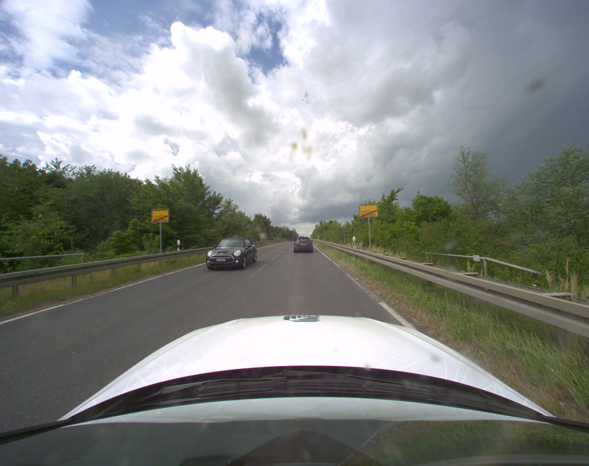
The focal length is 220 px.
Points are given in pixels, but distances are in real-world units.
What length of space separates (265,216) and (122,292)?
57.8 meters

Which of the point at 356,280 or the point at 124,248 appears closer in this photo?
the point at 356,280

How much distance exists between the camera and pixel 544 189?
1077 centimetres

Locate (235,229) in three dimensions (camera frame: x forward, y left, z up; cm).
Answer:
(3538, 1012, 27)

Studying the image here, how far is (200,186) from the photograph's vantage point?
956 inches

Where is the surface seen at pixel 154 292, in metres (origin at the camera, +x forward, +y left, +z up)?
(6.13, 4.01, -1.67)

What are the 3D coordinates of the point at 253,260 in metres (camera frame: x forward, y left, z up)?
(11.96, 2.44, -1.52)

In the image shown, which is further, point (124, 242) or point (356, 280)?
point (124, 242)

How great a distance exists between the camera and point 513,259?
5.03 meters

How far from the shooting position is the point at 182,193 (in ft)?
59.6

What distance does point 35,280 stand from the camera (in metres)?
5.32

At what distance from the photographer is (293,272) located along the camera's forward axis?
9040 millimetres

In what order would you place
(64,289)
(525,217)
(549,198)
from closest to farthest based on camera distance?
(64,289) → (549,198) → (525,217)

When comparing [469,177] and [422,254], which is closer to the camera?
[422,254]

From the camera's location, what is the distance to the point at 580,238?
31.5ft

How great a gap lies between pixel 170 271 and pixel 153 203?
10.9 metres

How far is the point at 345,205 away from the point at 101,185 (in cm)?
2228

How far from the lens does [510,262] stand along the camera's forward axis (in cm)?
501

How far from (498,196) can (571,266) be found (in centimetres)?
1432

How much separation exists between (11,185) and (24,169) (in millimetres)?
2774

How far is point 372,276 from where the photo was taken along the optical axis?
7.01 metres

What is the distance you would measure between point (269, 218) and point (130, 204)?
147ft

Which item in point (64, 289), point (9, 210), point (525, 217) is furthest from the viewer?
point (9, 210)
